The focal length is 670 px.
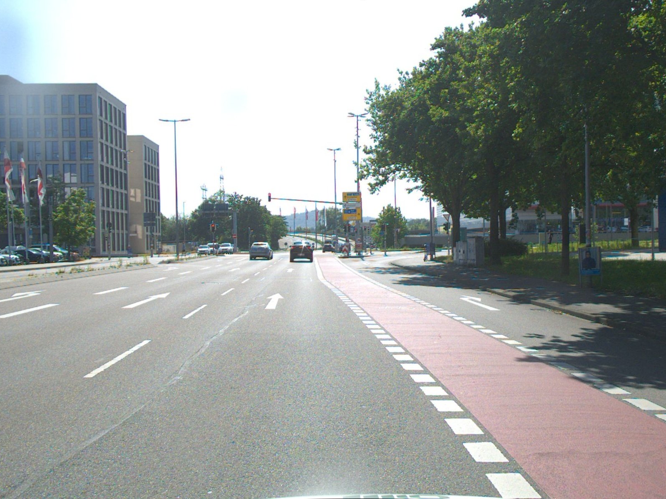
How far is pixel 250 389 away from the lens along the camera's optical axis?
7174 millimetres

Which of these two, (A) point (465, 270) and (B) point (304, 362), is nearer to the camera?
(B) point (304, 362)

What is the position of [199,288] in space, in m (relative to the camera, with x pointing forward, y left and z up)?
(22.51, 4.44, -1.25)

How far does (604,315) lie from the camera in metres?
13.8

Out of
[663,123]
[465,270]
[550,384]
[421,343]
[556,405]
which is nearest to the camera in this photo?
[556,405]

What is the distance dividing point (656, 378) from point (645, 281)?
1426 cm

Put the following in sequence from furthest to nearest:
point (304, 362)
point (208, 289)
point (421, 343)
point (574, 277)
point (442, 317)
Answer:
point (574, 277) → point (208, 289) → point (442, 317) → point (421, 343) → point (304, 362)

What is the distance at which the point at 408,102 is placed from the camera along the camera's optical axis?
34862mm

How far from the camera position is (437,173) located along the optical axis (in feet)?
130

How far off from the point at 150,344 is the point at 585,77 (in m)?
9.00

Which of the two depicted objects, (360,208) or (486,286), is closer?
(486,286)

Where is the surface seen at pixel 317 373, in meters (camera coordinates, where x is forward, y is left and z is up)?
(8.07, 0.18, -1.42)

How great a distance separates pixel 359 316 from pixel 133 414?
27.5 feet

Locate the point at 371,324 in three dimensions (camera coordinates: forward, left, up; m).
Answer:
(12.89, -0.74, -1.36)

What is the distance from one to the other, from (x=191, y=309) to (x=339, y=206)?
5522 centimetres

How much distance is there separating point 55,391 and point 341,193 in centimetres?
6311

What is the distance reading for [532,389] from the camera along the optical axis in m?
7.12

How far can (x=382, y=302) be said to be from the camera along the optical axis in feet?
57.5

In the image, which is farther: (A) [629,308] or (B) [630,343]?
(A) [629,308]

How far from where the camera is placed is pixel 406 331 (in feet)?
39.0

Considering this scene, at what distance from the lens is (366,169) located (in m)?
44.1

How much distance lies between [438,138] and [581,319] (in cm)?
2011

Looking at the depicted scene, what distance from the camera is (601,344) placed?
1038 cm
